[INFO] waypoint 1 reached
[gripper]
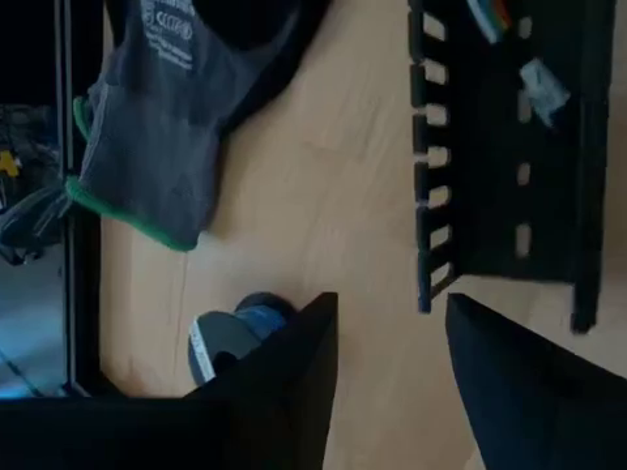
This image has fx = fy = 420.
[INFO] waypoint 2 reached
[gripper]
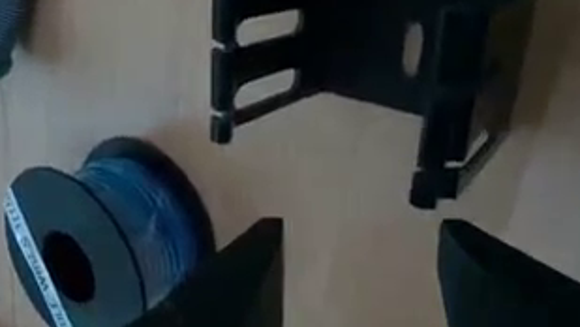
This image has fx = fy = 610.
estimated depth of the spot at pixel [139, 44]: 0.197 m
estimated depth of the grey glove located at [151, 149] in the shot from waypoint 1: 0.244 m
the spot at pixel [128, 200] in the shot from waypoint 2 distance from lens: 0.191 m
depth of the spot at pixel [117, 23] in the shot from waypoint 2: 0.200 m
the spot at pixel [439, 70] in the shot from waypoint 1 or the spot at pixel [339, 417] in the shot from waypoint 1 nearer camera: The spot at pixel [439, 70] in the shot from waypoint 1
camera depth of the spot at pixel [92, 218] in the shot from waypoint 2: 0.184 m
